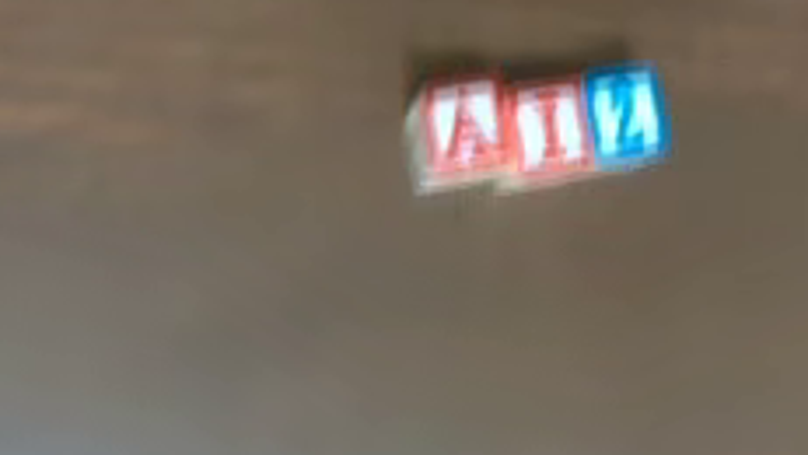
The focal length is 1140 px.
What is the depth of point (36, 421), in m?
0.396
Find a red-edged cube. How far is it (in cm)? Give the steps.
Pixel: (456, 117)
Opposite edges: (451, 77), (467, 185)
Apparent span = √((467 - 451)² + (185 - 77)²) = 109 px
Physical span ≈ 4.0 cm
Depth = focal length · physical span / apparent span = 1140 · 4.0 / 109 = 41.8 cm
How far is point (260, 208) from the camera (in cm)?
42.0
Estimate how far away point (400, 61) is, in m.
0.438
